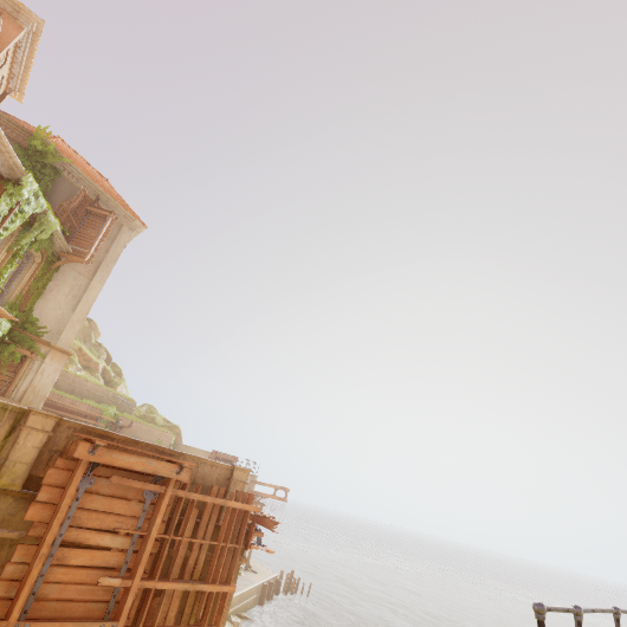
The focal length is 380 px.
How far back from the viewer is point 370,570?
6940 cm

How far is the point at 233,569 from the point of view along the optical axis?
389 inches

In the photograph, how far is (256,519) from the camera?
1183 cm

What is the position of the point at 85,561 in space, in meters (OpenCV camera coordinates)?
(-4.73, 5.13, 7.88)

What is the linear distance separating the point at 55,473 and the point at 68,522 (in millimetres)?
1024

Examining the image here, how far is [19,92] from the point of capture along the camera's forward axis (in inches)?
812

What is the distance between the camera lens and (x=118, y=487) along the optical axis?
8.52 m

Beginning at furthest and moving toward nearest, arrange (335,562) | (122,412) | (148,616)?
1. (335,562)
2. (122,412)
3. (148,616)

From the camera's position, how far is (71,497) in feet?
25.1

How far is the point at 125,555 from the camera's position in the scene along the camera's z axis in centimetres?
839

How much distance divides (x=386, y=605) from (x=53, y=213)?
168 feet

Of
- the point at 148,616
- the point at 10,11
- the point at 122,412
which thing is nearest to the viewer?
the point at 148,616

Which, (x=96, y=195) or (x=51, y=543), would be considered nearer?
(x=51, y=543)

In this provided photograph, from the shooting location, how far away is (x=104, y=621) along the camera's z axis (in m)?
7.75

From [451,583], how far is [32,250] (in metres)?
96.1

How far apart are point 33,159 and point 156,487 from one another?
56.6 feet

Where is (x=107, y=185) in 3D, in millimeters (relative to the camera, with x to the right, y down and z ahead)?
(-12372, -7697, 22510)

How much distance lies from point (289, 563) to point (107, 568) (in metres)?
56.5

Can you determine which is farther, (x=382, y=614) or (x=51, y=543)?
(x=382, y=614)

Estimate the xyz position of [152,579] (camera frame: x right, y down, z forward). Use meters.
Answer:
(-3.66, 5.99, 8.59)

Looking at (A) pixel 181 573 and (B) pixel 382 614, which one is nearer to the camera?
(A) pixel 181 573

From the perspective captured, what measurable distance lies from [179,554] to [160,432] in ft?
75.8

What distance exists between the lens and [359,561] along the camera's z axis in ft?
259
